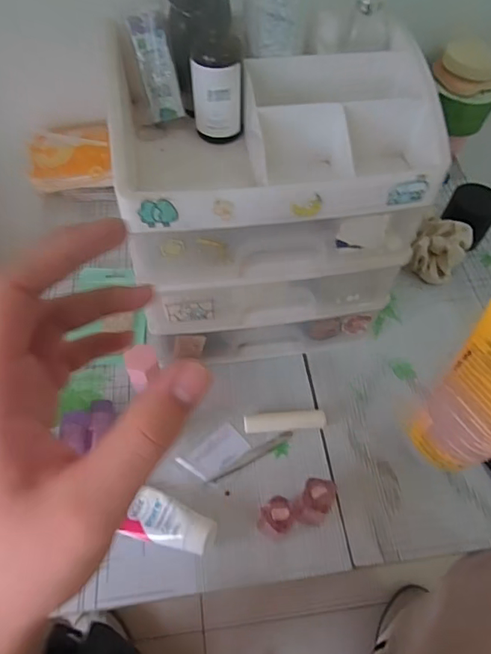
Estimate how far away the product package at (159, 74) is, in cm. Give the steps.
Opposite edges: (143, 12), (169, 121)
Physical size ≈ 8.5 cm
Apparent size = √((169 − 143)² + (121 − 12)²) = 112 px
Focal length ≈ 460 px
Distance from the camera = focal length × physical size / apparent size = 460 × 8.5 / 112 = 34.9 cm
